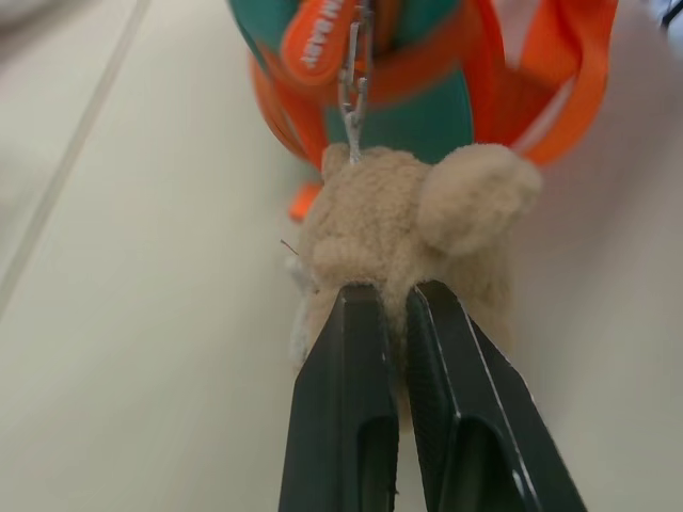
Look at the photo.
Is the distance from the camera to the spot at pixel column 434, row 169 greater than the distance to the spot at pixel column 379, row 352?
yes

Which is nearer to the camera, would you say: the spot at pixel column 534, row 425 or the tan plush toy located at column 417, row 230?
the spot at pixel column 534, row 425

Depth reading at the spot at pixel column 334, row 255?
approximately 0.098 metres

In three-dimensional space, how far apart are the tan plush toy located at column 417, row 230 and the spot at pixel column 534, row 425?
approximately 0.047 metres

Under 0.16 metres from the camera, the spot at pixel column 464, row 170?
yes

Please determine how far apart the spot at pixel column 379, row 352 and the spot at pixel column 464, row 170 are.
approximately 0.043 metres

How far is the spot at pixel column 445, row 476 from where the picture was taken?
approximately 0.062 metres

